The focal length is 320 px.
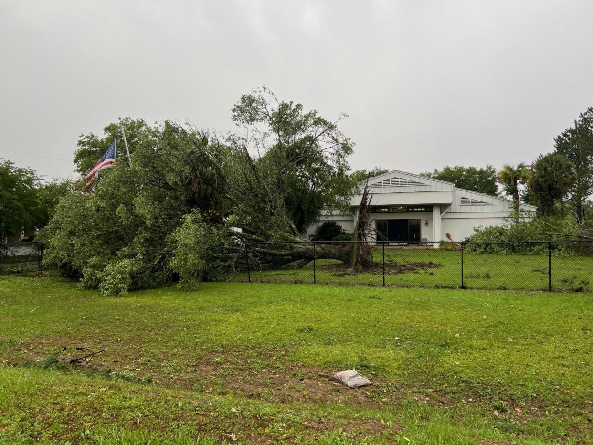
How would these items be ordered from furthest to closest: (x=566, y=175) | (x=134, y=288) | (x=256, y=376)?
(x=566, y=175) > (x=134, y=288) > (x=256, y=376)

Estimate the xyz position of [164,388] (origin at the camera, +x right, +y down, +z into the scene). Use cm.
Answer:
(-138, 173, 337)

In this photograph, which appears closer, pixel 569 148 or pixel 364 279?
pixel 364 279

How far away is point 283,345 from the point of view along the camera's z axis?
4.94 metres

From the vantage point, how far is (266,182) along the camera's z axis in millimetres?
14469

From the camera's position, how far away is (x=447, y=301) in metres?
7.71

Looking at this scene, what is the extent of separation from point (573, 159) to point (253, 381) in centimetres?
5026

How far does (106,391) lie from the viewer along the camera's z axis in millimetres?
2979

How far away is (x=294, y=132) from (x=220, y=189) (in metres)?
8.77

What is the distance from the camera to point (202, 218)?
11742mm

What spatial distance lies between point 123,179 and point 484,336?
38.3 ft

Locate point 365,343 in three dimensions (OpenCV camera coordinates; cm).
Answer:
(106, 186, 500)

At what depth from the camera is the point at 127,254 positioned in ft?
35.1

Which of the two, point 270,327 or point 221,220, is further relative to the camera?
point 221,220

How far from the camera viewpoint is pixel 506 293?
8562 millimetres

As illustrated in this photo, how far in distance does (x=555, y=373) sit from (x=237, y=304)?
6.02m

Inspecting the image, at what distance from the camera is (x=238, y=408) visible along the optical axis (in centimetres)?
280

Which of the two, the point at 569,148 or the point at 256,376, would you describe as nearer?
the point at 256,376

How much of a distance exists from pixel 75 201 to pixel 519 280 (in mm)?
14974

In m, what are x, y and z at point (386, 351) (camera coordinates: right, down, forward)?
(1.30, 1.85, 4.66)

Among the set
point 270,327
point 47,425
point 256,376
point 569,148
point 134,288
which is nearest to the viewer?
point 47,425

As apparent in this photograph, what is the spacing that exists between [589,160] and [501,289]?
41982 millimetres

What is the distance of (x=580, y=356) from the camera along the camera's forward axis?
4.32 metres
